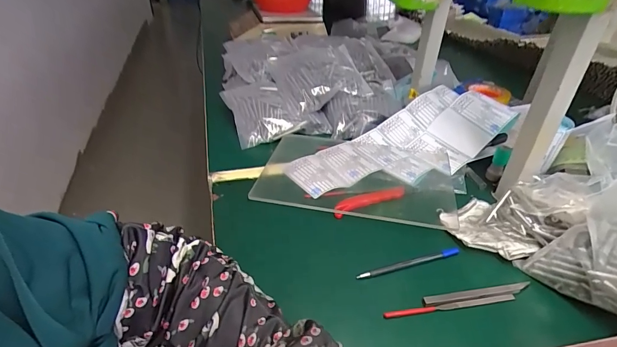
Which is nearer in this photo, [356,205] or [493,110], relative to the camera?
[356,205]

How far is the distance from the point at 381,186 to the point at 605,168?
0.28 m

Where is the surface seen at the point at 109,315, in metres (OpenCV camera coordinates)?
(-0.137, 0.098, 0.246)

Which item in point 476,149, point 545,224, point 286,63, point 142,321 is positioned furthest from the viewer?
point 286,63

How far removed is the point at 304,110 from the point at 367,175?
0.711 feet

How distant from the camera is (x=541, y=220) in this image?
0.48 meters

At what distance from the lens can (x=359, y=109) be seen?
0.71 meters

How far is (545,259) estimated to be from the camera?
1.403 feet

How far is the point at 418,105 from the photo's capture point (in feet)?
2.30

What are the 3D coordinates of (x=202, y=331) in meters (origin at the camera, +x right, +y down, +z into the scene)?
(-0.081, 0.120, 0.272)

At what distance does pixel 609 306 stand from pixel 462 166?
0.29 meters

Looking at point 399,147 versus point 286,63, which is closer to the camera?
point 399,147

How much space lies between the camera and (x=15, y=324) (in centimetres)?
19.0

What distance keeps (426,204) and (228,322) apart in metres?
0.35

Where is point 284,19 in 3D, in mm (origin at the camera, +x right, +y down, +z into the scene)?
(-86, -544, 1259)

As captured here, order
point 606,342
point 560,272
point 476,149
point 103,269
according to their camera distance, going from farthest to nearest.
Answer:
point 476,149 → point 560,272 → point 606,342 → point 103,269

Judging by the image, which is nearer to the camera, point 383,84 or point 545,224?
point 545,224

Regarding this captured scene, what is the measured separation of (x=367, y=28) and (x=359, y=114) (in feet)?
3.67

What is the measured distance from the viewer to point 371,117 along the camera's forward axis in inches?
27.96

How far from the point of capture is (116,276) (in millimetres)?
246

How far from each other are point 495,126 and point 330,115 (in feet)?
1.04

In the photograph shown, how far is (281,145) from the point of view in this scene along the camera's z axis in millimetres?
685

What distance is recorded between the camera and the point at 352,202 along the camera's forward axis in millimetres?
525
